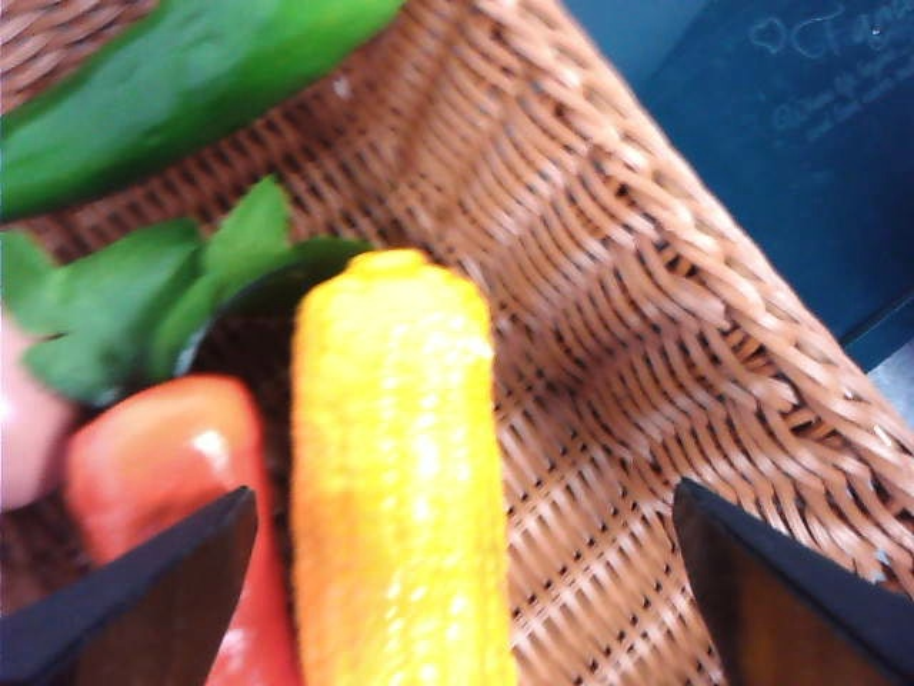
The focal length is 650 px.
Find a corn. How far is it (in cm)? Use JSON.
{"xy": [399, 486], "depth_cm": 12.5}
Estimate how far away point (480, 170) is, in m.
0.165
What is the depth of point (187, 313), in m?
0.140
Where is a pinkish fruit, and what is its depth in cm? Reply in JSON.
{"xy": [22, 445], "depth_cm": 13.9}
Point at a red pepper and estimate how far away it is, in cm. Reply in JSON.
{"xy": [186, 486], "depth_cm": 13.0}
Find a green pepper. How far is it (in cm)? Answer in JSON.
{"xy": [172, 86], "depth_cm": 14.9}
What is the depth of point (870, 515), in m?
0.135
